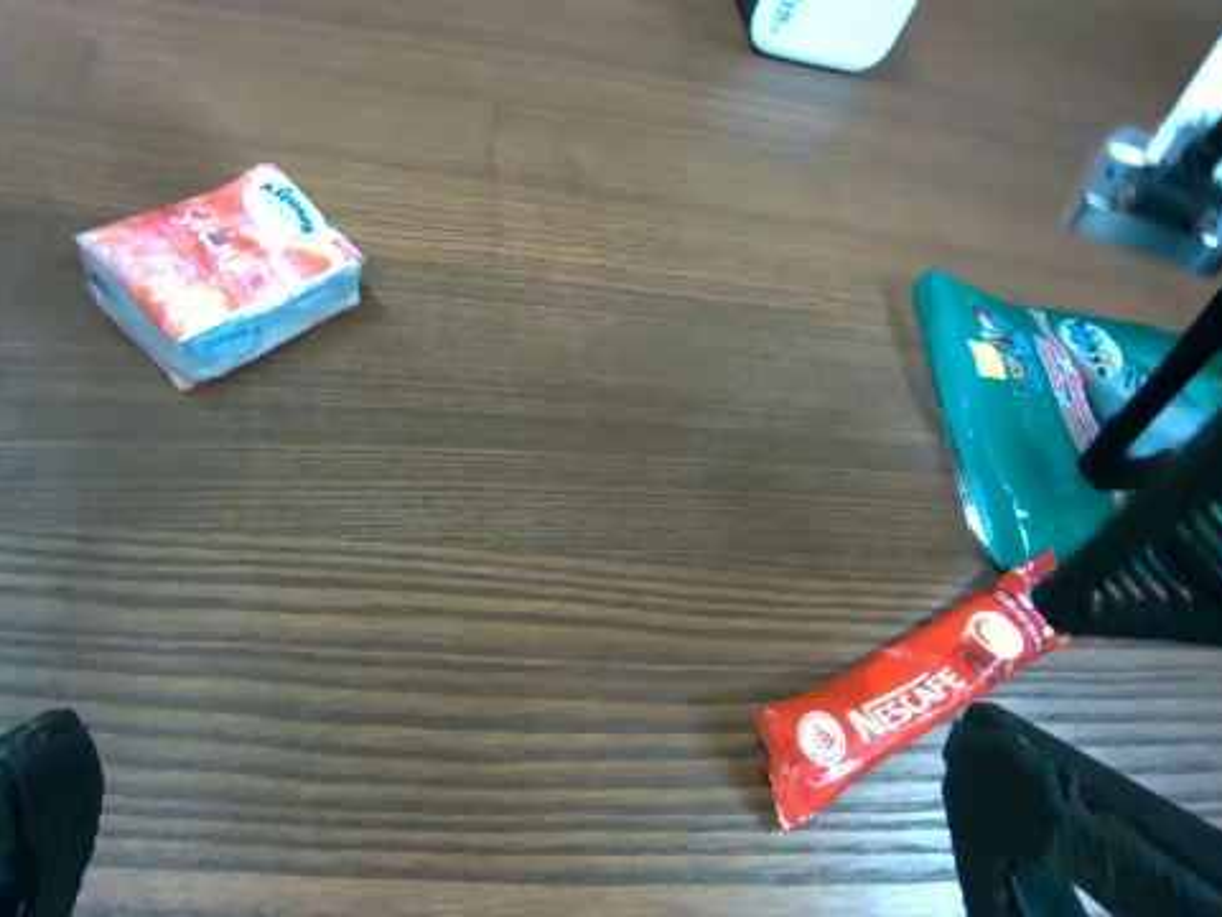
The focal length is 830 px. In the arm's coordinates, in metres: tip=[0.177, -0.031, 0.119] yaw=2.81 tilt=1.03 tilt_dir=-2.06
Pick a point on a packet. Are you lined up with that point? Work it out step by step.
Packet: pixel (838, 727)
Spot straight below the gripper: (389, 867)
Error right in the picture ≈ 0.129 m
Error up in the picture ≈ 0.040 m
Picture right, in the arm's axes = (cos(yaw), sin(yaw)) = (cos(2.81), sin(2.81)) = (-0.946, 0.326)
Picture up, in the arm's axes = (-sin(yaw), cos(yaw)) = (-0.326, -0.946)
Move = error right × picture right + error up × picture up = 0.129 × (-0.946, 0.326) + 0.040 × (-0.326, -0.946) = (-0.135, 0.004) m
Target = tip + move = (0.177, -0.031) + (-0.135, 0.004) = (0.042, -0.027) m
Distance to move = √((-0.135)² + 0.004²) = 0.135 m
Lined up (within 0.02 m)? 0.135 ≥ 0.02, so no
